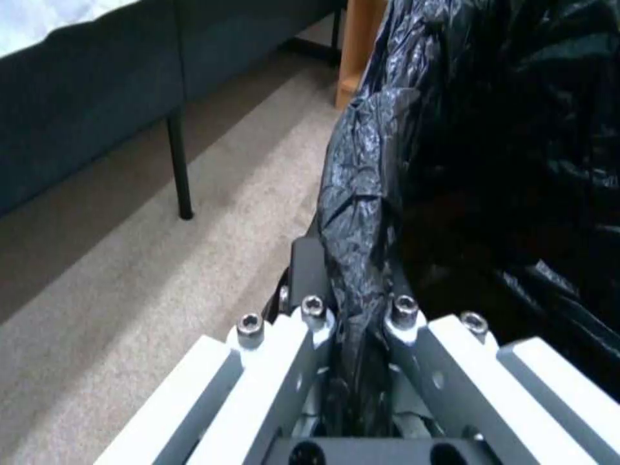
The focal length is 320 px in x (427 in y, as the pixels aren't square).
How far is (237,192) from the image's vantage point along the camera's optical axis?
2.442 ft

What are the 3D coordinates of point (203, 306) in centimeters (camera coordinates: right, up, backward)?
(-18.0, -9.6, -53.5)

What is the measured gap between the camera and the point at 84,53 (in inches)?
14.18

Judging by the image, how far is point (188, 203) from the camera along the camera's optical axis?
65.6 centimetres

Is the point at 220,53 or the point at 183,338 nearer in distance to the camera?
the point at 183,338

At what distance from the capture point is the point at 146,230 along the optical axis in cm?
63.2

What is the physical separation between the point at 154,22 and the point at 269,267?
34.9cm

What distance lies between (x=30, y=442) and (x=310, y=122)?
0.848 m

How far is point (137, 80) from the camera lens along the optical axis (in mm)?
441

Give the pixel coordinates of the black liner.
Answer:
[361,213]

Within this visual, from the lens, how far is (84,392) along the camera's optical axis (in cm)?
42.8

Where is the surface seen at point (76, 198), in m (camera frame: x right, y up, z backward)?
(-0.494, 0.052, -0.666)

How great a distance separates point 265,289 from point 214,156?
375mm

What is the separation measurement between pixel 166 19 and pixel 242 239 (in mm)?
316

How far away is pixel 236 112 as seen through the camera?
997mm

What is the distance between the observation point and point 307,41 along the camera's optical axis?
1.419m

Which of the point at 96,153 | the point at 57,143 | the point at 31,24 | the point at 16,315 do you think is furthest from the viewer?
the point at 16,315

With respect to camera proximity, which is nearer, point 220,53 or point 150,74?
point 150,74
